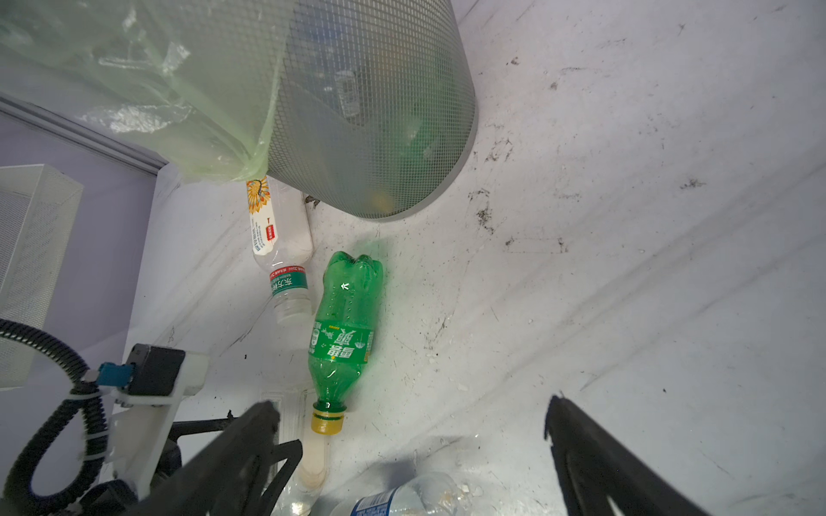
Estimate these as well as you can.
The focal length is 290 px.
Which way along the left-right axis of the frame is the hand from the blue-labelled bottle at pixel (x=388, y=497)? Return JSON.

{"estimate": "right"}

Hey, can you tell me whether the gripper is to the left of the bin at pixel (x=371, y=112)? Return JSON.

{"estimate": false}

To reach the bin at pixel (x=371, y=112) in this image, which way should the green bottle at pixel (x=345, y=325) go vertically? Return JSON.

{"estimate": "up"}

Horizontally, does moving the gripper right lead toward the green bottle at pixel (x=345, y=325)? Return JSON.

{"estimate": false}

